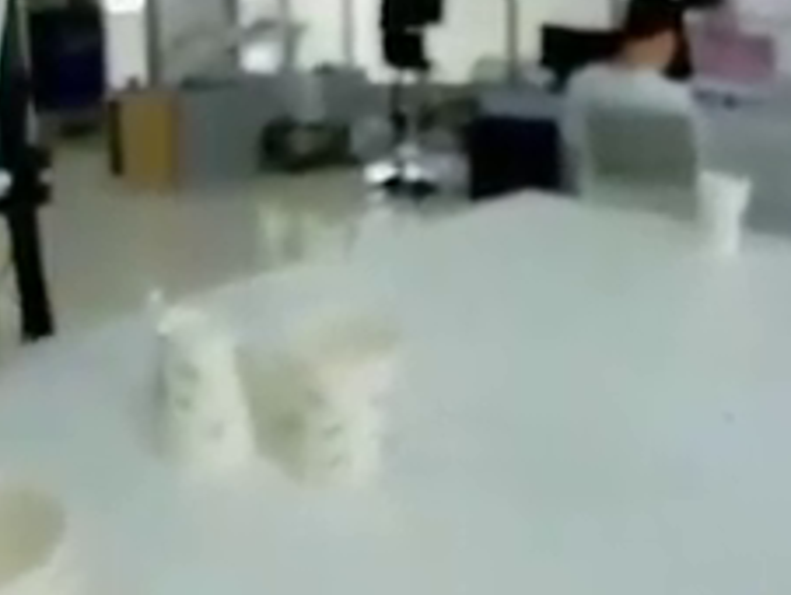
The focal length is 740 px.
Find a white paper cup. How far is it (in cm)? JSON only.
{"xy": [344, 365], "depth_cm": 38.4}
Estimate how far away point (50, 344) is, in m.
0.634
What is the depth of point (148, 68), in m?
5.570
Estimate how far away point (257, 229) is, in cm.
429.8
